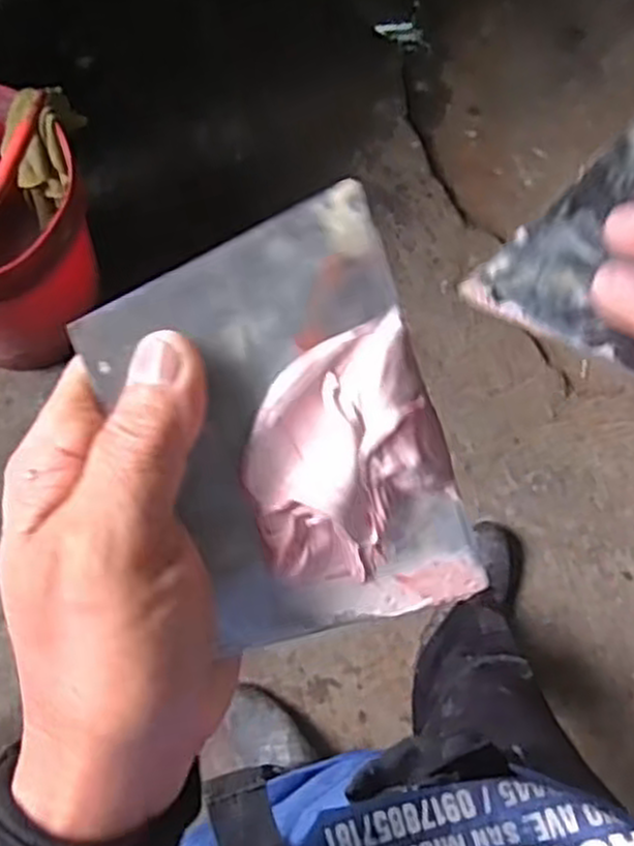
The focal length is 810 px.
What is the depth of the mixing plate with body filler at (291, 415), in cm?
22.2
